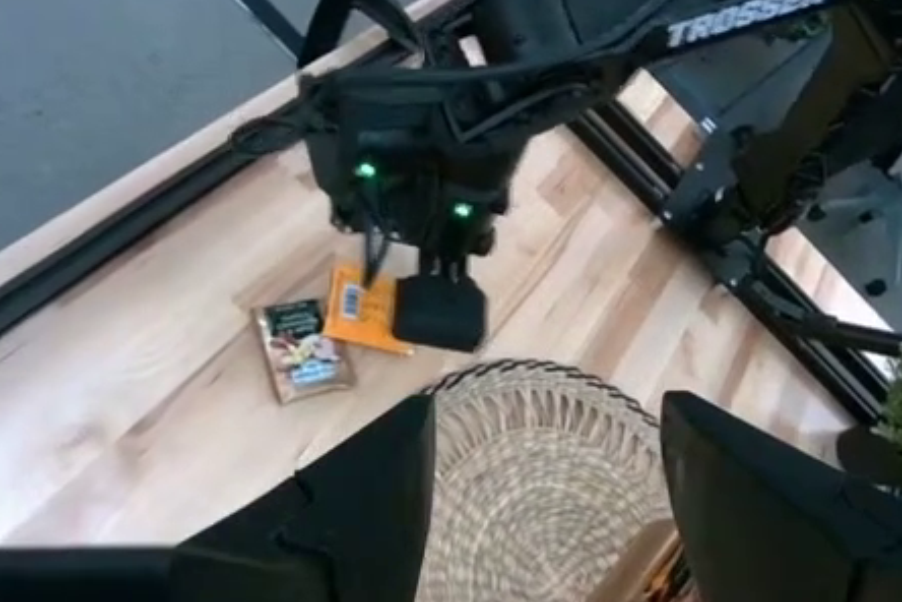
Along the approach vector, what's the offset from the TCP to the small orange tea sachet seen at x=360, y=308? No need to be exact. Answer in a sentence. The remaining forward travel before the fingers are even with the small orange tea sachet seen at x=360, y=308 is 0.40m.
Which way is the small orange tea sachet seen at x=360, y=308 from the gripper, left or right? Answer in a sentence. The lateral correction needed for the small orange tea sachet seen at x=360, y=308 is to the left.
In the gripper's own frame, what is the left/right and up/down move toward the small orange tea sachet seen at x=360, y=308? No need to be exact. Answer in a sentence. The in-plane displacement from the gripper axis to the small orange tea sachet seen at x=360, y=308 amounts to 0.12m left and 0.12m down.
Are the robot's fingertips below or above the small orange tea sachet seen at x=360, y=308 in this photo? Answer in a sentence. In the photo, the robot's fingertips are below the small orange tea sachet seen at x=360, y=308.
